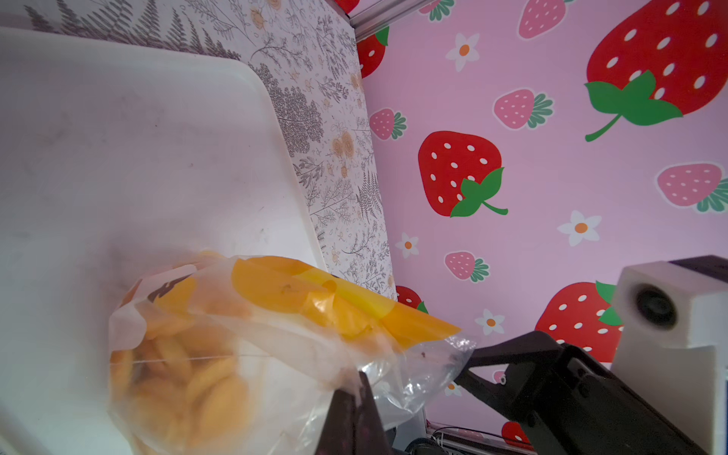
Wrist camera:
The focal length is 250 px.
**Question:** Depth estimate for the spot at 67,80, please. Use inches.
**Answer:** Approximately 6.2 in

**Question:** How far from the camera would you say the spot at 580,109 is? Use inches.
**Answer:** Approximately 17.5 in

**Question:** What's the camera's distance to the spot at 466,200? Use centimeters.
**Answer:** Approximately 56.9 cm

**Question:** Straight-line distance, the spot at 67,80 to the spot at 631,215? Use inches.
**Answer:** Approximately 28.4 in

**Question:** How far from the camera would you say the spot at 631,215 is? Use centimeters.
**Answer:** Approximately 44.3 cm

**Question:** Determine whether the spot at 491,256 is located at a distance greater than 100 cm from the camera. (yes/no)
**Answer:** No

